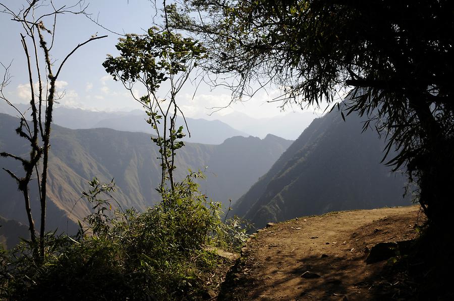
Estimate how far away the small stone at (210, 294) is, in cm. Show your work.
Endpoints: (203, 295), (217, 295)
Physical size ~ 19.7 cm
Size in the image = 217 - 203 = 14 px
Focal length ~ 300 px
Distance from the camera = focal length * physical size / size in the image = 300 * 19.7 / 14 = 422.1 cm
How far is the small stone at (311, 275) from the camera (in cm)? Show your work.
Endpoints: (300, 275), (320, 275)
Physical size ~ 30.8 cm
Size in the image = 320 - 300 = 20 px
Distance from the camera = focal length * physical size / size in the image = 300 * 30.8 / 20 = 462.0 cm
